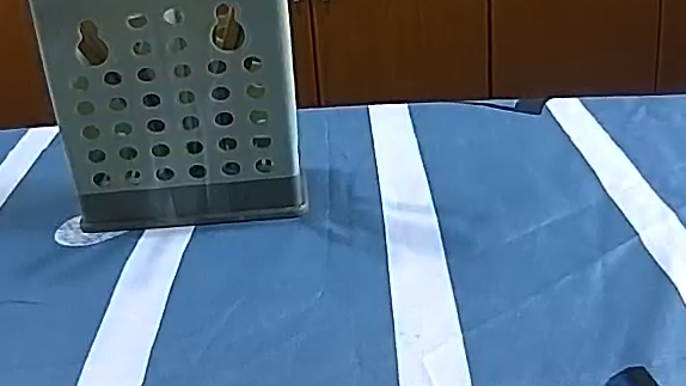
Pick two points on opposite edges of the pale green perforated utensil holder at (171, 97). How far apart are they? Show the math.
Actual size ≈ 12.6 cm
Edge pixels: (50, 96), (292, 75)
Size in pixels = √((292 − 50)² + (96 − 75)²) = 243 px
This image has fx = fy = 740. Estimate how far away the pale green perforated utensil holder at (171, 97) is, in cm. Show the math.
Depth = focal length × actual size / size in pixels = 740 × 12.6 / 243 = 38.4 cm
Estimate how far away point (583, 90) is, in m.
1.58
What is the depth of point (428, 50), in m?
1.54
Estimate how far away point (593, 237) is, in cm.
35.2
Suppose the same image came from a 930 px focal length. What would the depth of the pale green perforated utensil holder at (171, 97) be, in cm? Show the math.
Depth = focal length × actual size / size in pixels = 930 × 12.6 / 243 = 48.2 cm
